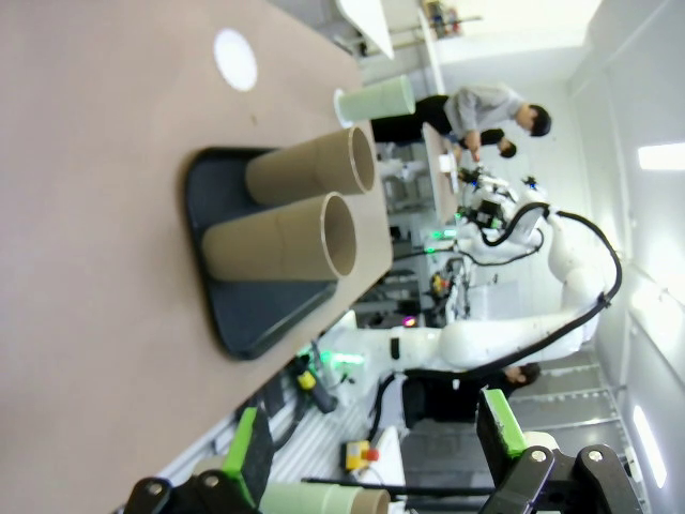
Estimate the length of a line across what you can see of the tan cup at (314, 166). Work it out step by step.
Physical size ≈ 17.0 cm
Edges: (246, 176), (373, 158)
Size in the image = √((373 - 246)² + (176 - 158)²) = 128 px
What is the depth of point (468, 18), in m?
3.44
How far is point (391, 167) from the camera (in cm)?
225.4
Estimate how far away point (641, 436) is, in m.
2.75
